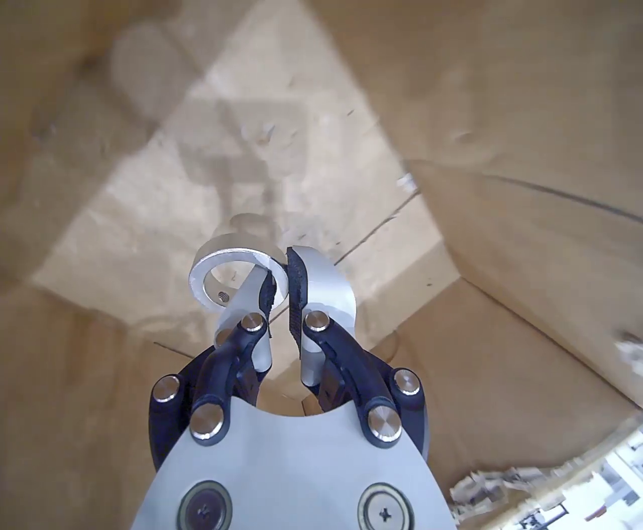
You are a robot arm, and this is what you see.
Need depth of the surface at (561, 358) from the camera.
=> 170 mm
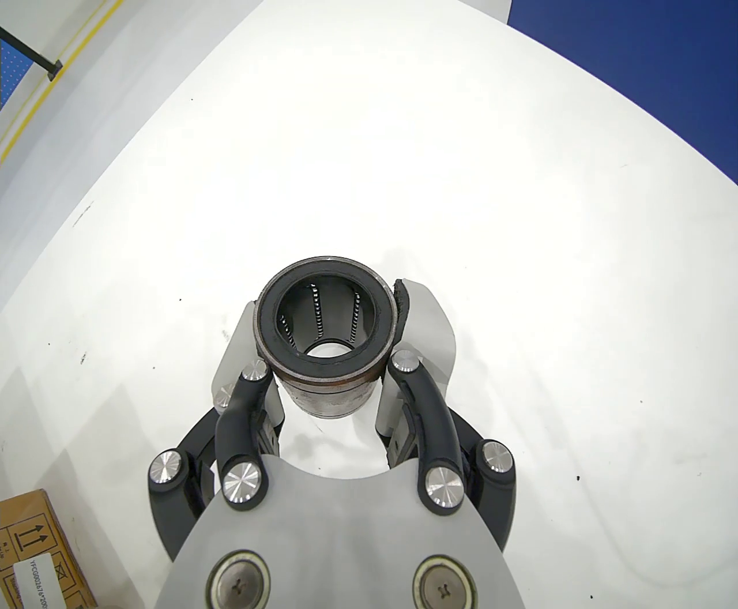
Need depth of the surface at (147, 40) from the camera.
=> 1379 mm
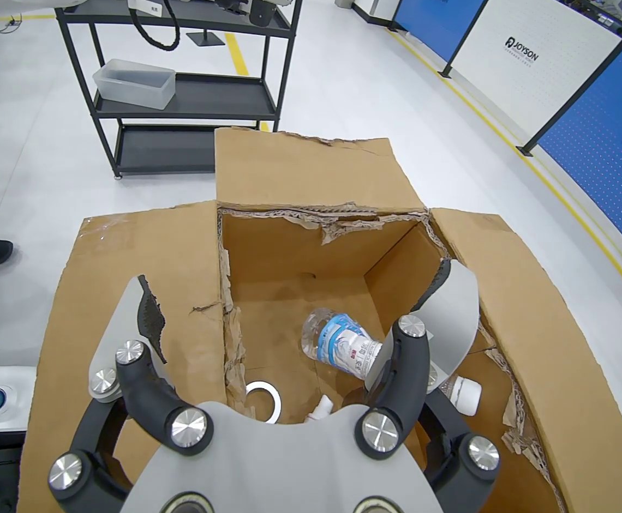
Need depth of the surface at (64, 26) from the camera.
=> 648 mm
